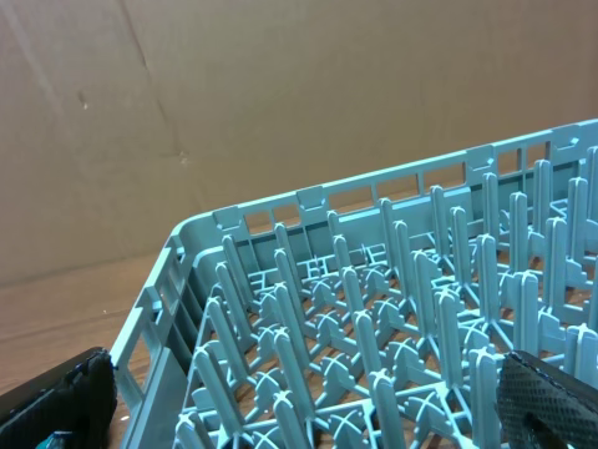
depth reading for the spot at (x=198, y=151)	583 millimeters
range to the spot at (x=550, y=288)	324 millimeters
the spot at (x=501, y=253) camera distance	425 millimeters
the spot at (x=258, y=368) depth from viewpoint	363 millimeters
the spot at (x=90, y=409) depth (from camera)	85 millimeters
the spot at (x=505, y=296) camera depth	347 millimeters
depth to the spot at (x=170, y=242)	400 millimeters
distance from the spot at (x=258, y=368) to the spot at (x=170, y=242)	148 millimeters
